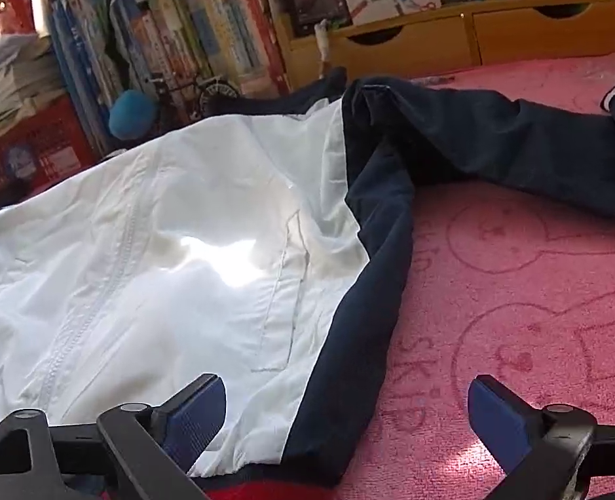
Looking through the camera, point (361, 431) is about 191 mm away.
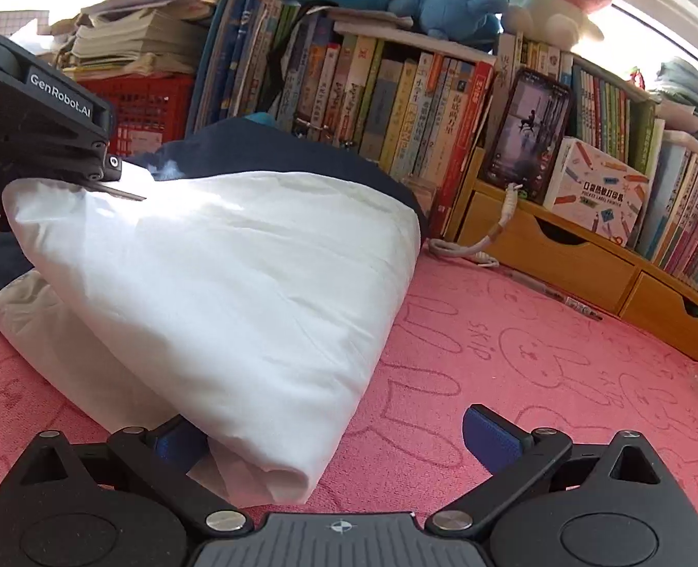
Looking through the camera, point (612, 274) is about 403 mm away.
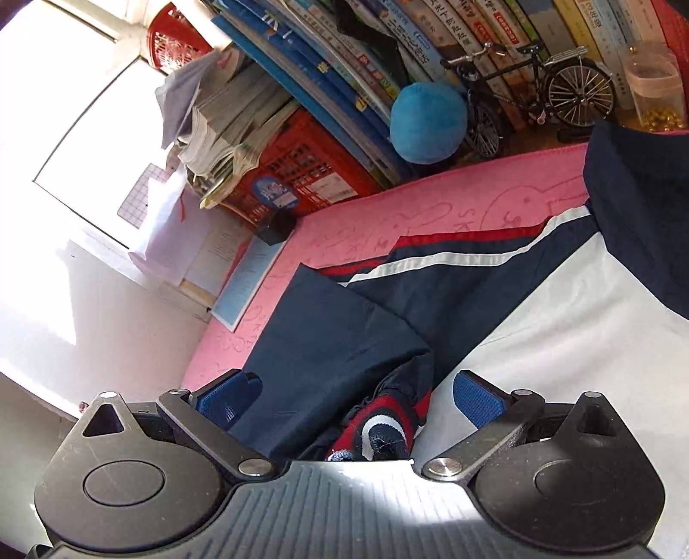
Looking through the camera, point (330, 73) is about 247 mm away.
